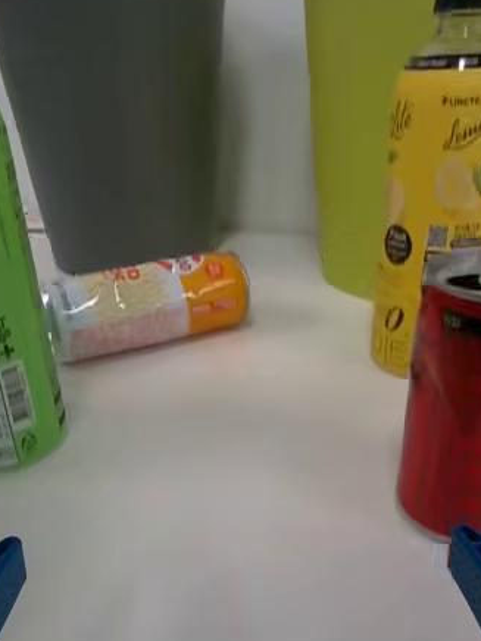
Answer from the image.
[request] Find the gray bin. Give the pixel, then the depth in inches.
[reply] (115, 102), 18 inches
[request] Length of the straight line joining pixel (96, 353) and the yellow bottle at (453, 190) (inches)? No need to be exact. Tell me briefly.
[reply] Straight line: 9 inches.
[request] Tell me the distance from the viewpoint to pixel (197, 387). Answer in inches. No need to be exact. Tell me briefly.
[reply] It's 13 inches away.
[request] Please give distance of pixel (264, 125) from pixel (128, 519). Answer in inches. No need to be exact. Tell me briefly.
[reply] It comes to 18 inches.
[request] Give the pixel coordinates of the light green bin.
[reply] (359, 102)
[request] How far is the slim orange-and-white can at (150, 303) from where the picture was taken (inches)? No need to be exact. Tell me briefly.
[reply] Roughly 14 inches.
